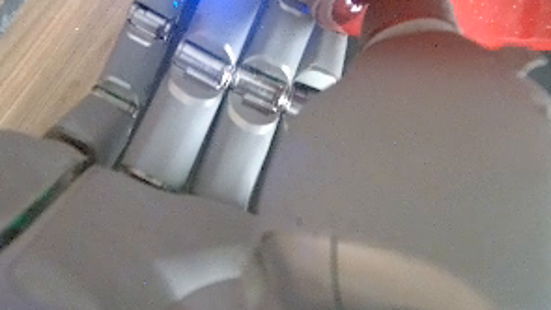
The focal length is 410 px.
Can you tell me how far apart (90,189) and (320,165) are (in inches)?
1.56

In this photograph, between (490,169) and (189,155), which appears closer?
(490,169)

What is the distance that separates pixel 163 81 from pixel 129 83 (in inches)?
0.42

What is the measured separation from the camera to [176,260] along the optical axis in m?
0.064

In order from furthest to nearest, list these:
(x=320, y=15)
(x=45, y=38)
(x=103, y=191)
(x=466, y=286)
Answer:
(x=45, y=38) → (x=320, y=15) → (x=103, y=191) → (x=466, y=286)

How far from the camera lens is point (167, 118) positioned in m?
0.105

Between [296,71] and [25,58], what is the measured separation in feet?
0.886

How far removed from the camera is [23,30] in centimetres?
26.0

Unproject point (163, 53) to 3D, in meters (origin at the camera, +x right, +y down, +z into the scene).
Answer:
(-0.032, -0.027, 0.113)

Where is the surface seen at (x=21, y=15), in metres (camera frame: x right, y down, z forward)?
(-0.163, -0.082, 0.245)

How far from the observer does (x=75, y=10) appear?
296 millimetres

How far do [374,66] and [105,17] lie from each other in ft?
1.130

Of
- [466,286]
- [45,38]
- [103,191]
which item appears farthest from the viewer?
[45,38]

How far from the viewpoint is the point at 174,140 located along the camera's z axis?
0.344ft

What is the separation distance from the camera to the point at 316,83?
0.373ft

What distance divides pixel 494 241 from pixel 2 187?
0.071 m

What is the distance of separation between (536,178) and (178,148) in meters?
0.077

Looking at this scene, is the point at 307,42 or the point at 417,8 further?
the point at 307,42

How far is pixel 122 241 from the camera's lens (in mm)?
65

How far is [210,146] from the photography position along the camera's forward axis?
110mm

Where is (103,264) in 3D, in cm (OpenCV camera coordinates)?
(-2.6, 1.5, 6.2)

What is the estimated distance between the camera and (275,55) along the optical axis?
0.106m

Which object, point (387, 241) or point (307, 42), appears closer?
point (387, 241)
